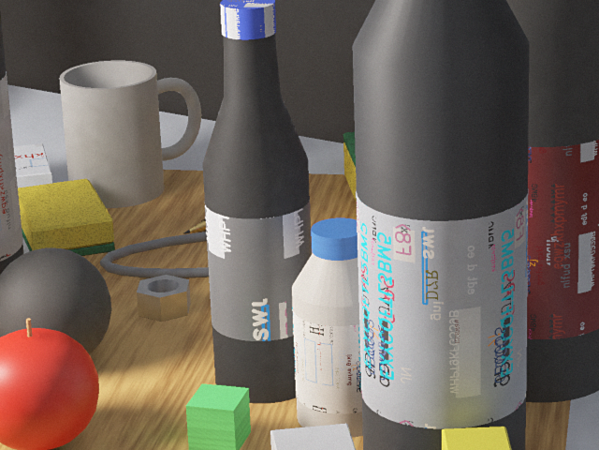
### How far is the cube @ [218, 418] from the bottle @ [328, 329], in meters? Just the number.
0.078

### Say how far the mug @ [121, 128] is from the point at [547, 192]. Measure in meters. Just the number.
0.434

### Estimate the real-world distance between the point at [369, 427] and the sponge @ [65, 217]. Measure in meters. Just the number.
0.383

